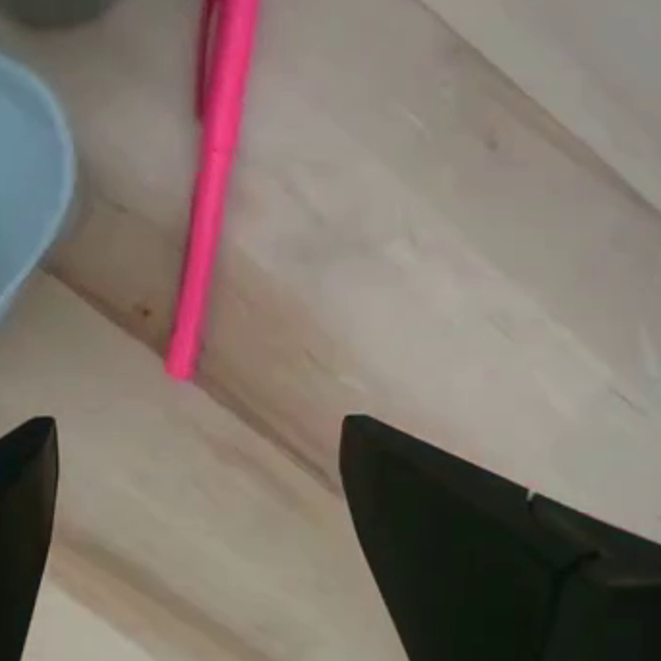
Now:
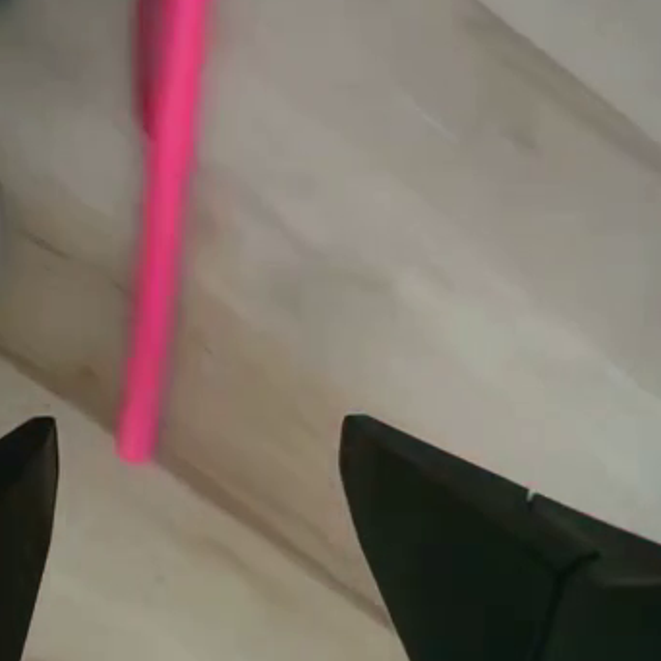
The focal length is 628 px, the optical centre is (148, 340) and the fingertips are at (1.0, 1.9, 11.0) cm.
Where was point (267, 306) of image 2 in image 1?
[286, 262]
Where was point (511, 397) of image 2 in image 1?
[471, 341]
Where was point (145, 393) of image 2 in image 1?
[190, 327]
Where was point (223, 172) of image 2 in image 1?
[255, 154]
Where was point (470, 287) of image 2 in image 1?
[444, 253]
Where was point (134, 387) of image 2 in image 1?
[181, 323]
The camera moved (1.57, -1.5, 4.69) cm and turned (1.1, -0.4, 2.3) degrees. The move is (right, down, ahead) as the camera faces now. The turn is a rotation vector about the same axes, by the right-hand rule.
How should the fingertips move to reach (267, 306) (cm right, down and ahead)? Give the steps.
In image 1: (286, 262)
Lens distortion: small
Without the rotation = (286, 262) rotated by (-1.1, 0.4, -2.3) degrees = (287, 269)
Parallax in y = 269 − 306 = -37 px
Pixels from centre = 269 − 340 = -71 px
Depth = (focal length × move down − pixels from centre × move ahead) ÷ parallax = (628 × (-1.5) − (-71) × 4.69) ÷ (-37) = (-942 − (-332.99)) ÷ (-37) = -609.01 ÷ (-37) = 16.5 cm
Right of the camera = (x − centre x) × depth ÷ focal length = (267 − 148) × 16.5 ÷ 628 = 3.1 cm
Down from the camera = (y − centre y) × depth ÷ focal length = (306 − 340) × 16.5 ÷ 628 = -0.9 cm
From the fingertips = (right, down, depth) − fingertips = (3.1, -0.9, 16.5) − (1.0, 1.9, 11.0) = (2.1, -2.8, 5.5) cm
Would the fingertips close on that exact spot? no
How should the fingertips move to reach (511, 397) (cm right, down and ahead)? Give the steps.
In image 1: (471, 341)
Lens distortion: small
Without the rotation = (471, 341) rotated by (-1.1, 0.4, -2.3) degrees = (477, 340)
Parallax in y = 340 − 397 = -57 px
Pixels from centre = 340 − 340 = 0 px
Depth = (focal length × move down − pixels from centre × move ahead) ÷ parallax = (628 × (-1.5) − 0 × 4.69) ÷ (-57) = (-942 − 0) ÷ (-57) = -942 ÷ (-57) = 16.5 cm
Right of the camera = (x − centre x) × depth ÷ focal length = (511 − 148) × 16.5 ÷ 628 = 9.5 cm
Down from the camera = (y − centre y) × depth ÷ focal length = (397 − 340) × 16.5 ÷ 628 = 1.5 cm
From the fingertips = (right, down, depth) − fingertips = (9.5, 1.5, 16.5) − (1.0, 1.9, 11.0) = (8.5, -0.4, 5.5) cm
Would the fingertips close on that exact spot? no
